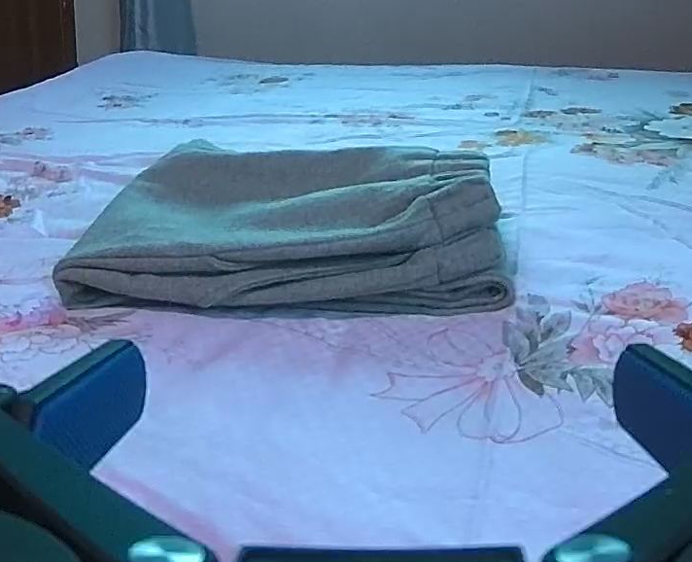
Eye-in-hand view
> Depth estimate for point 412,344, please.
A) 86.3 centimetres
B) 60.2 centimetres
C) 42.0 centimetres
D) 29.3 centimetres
C)
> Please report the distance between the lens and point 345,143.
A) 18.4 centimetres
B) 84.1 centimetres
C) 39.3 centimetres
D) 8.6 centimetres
B)
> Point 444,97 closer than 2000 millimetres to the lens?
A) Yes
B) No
A)
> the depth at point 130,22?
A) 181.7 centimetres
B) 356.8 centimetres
A)
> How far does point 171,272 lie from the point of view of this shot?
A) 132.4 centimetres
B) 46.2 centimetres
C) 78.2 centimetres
B)
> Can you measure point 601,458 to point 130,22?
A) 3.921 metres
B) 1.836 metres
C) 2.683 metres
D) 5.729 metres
B)
